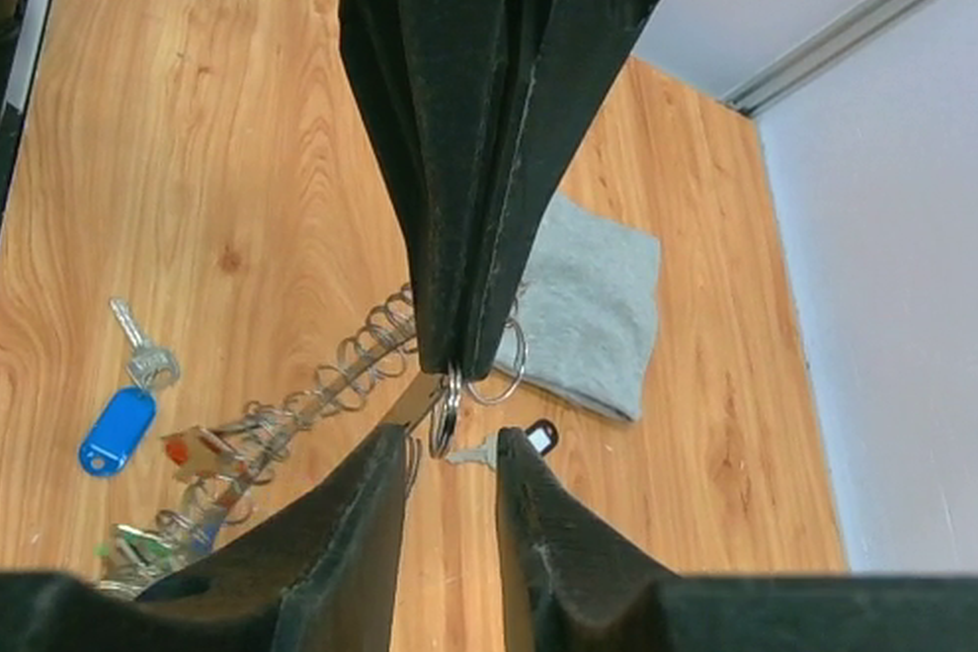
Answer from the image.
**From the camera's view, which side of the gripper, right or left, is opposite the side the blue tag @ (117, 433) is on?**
Right.

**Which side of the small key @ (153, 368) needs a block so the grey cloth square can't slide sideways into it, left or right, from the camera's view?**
Right.

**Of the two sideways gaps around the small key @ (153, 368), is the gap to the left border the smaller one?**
Yes.

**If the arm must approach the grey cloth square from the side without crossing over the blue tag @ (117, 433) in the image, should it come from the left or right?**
Right.

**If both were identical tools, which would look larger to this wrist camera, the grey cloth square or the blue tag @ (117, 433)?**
The blue tag.

